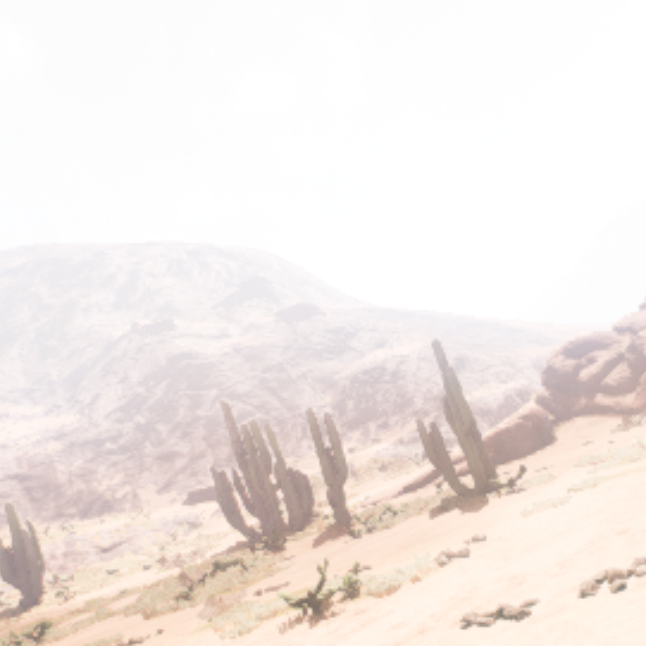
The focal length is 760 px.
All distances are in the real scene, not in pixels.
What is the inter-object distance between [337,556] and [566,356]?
62.2 feet

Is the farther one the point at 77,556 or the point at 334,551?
the point at 77,556

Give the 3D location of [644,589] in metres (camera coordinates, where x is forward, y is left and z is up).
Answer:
(5.43, -2.50, -2.09)

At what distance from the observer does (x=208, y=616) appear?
11987 millimetres

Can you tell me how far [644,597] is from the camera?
17.2 ft

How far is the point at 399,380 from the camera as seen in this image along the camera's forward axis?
6206 centimetres

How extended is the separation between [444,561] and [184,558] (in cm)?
2123

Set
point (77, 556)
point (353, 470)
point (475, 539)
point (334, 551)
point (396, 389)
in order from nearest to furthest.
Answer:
point (475, 539)
point (334, 551)
point (77, 556)
point (353, 470)
point (396, 389)

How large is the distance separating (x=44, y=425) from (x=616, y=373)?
59.2 meters

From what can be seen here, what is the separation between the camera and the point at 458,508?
53.7 ft

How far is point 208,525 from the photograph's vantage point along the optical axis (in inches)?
1629

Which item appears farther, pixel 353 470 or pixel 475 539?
pixel 353 470

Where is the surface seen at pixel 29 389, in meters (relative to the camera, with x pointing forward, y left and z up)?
(84.13, 29.68, -7.70)

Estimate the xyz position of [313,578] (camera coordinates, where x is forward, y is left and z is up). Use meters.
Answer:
(12.99, 0.15, -4.50)

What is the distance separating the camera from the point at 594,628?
4.95 meters

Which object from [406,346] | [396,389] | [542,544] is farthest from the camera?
[406,346]

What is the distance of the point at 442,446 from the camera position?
1783 cm

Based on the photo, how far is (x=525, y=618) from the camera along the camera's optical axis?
5.84 meters

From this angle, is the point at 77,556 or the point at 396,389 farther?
the point at 396,389

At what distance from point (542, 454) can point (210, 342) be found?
57.1 m

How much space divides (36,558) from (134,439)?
3609 cm

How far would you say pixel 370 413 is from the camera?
60.2m

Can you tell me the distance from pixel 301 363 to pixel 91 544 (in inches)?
1279
